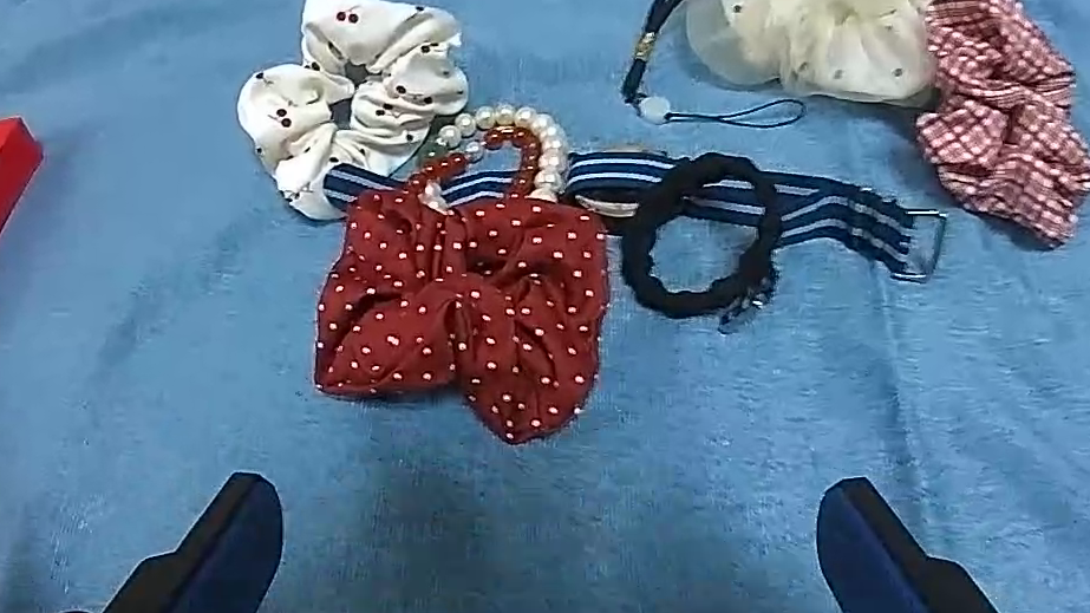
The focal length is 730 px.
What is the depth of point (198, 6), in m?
0.396
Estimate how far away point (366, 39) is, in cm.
25.7
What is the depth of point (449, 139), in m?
0.293
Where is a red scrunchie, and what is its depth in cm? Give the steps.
Position in the image: (485, 299)
Edges: (333, 267), (597, 340)
Apparent size = √((597 − 333)² + (340 − 267)²) = 274 px
Real size ≈ 8.5 cm
Depth = focal length × real size ÷ apparent size = 730 × 8.5 ÷ 274 = 22.6 cm
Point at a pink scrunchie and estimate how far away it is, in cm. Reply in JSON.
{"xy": [1004, 144], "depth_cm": 21.8}
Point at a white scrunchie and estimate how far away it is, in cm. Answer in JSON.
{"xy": [380, 53], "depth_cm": 26.5}
